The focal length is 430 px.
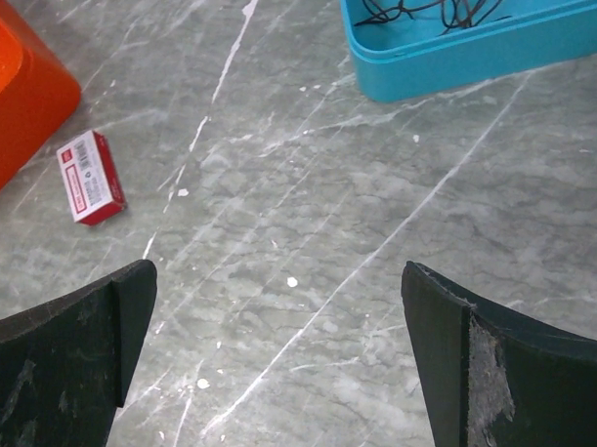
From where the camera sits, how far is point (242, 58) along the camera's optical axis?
34.1cm

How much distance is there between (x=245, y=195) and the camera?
1.037 ft

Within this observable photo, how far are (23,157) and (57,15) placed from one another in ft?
0.483

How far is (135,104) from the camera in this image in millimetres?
358

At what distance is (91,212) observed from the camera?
32.7 cm

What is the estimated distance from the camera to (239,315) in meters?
0.299

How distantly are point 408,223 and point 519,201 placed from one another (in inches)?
2.75

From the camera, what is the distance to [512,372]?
7.4cm

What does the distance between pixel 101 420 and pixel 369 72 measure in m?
0.239

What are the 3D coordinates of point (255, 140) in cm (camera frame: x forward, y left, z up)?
(32.3, 3.3, 6.4)

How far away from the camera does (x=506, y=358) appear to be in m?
0.076

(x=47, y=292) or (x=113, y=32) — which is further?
(x=113, y=32)

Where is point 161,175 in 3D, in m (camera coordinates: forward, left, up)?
(0.338, 0.110, 0.039)

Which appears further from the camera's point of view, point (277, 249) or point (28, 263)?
point (28, 263)

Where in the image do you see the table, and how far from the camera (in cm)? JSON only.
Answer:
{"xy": [342, 213], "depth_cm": 29.6}

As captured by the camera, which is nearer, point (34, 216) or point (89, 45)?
point (34, 216)

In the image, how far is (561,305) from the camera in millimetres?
253

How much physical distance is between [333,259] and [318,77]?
0.456ft
